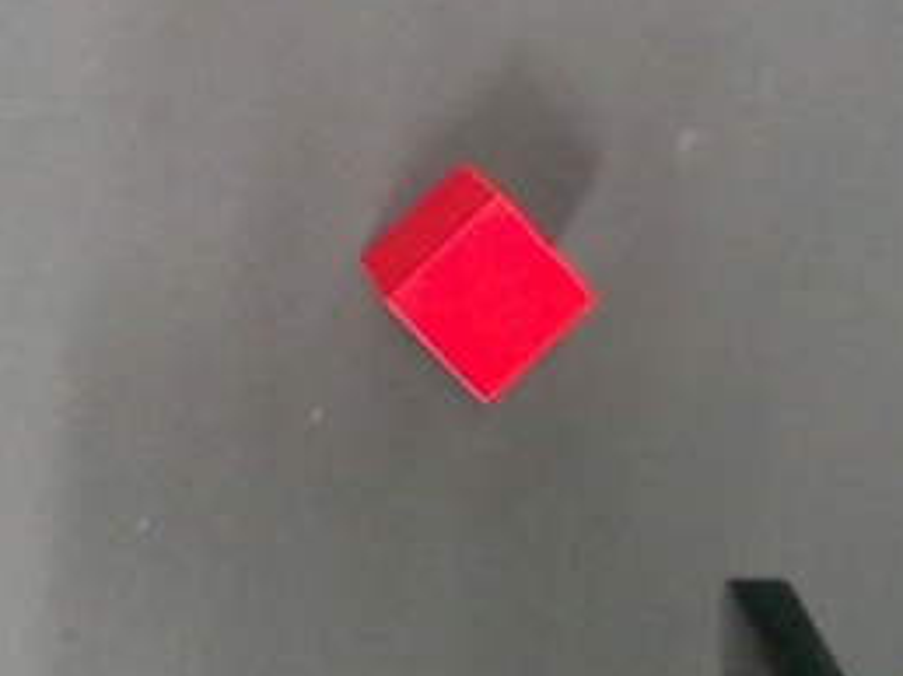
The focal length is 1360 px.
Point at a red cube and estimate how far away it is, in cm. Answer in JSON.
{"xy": [470, 274], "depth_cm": 29.4}
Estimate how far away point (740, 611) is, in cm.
14.2
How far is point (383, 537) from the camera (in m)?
0.345
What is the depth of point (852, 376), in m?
0.364
